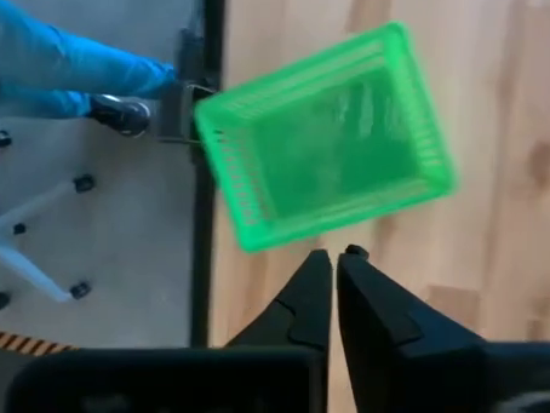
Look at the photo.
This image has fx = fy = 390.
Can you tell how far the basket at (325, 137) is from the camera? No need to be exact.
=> 312 millimeters
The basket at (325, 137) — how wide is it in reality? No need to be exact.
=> 155 millimeters
